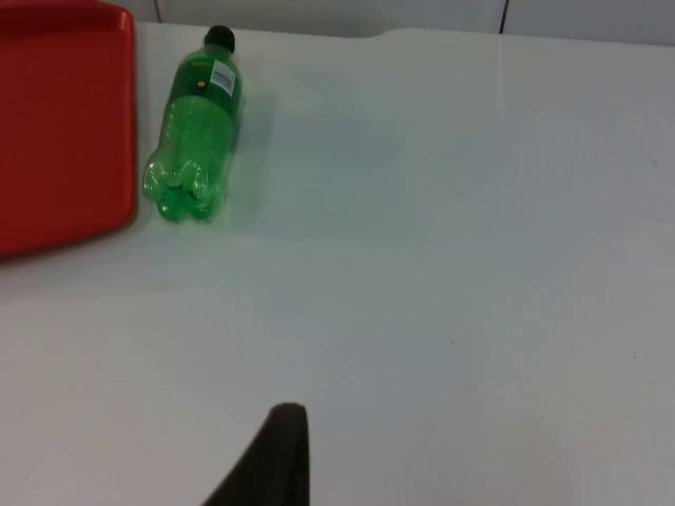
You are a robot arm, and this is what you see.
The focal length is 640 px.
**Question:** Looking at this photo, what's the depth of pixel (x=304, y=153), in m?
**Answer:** Approximately 0.578 m.

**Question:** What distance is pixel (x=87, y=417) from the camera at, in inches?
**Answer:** Approximately 16.3 in.

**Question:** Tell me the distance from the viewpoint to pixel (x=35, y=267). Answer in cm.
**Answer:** Approximately 49.7 cm.

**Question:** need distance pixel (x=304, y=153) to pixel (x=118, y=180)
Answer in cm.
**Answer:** Approximately 16.3 cm.

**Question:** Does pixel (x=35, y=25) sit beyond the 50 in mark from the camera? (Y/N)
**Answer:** N.

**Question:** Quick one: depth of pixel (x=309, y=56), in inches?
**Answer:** Approximately 26.7 in.

